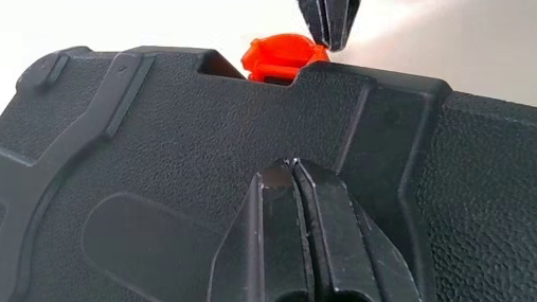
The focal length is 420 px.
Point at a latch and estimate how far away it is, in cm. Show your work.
Position in the image: (279, 56)
Opposite edges: (242, 58), (328, 58)
Size in pixels = 328 - 242 = 86 px
Real size ≈ 2.9 cm
Distance = focal length · real size / size in pixels = 420 · 2.9 / 86 = 14.2 cm
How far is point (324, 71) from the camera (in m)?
0.121
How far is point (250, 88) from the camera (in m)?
0.129
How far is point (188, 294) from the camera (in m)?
0.102
